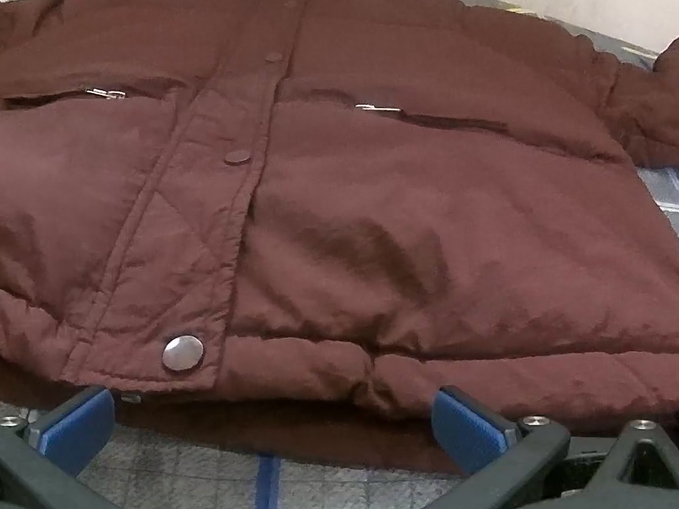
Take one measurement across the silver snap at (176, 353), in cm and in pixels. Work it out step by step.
Real size ≈ 1.5 cm
Edges: (162, 353), (204, 353)
Apparent size = 204 − 162 = 42 px
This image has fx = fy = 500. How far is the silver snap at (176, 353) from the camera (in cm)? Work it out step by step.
Distance = focal length × real size ÷ apparent size = 500 × 1.5 ÷ 42 = 17.9 cm
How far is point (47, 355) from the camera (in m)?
0.167
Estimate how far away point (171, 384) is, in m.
0.164
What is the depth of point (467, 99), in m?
0.298
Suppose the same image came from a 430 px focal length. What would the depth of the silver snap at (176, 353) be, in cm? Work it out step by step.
Distance = focal length × real size ÷ apparent size = 430 × 1.5 ÷ 42 = 15.4 cm
